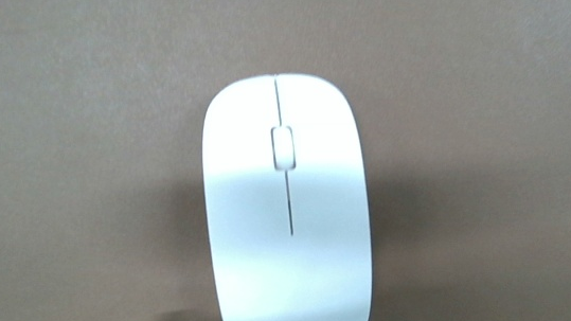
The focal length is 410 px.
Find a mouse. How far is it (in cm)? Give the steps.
Location: (286, 190)
Edges: (208, 225), (367, 209)
Apparent size = sqrt((367 - 208)**2 + (225 - 209)**2) = 160 px
Physical size ~ 5.7 cm
Distance = focal length * physical size / apparent size = 410 * 5.7 / 160 = 14.6 cm
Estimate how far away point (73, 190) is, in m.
0.158
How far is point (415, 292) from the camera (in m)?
0.178
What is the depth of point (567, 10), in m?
0.170
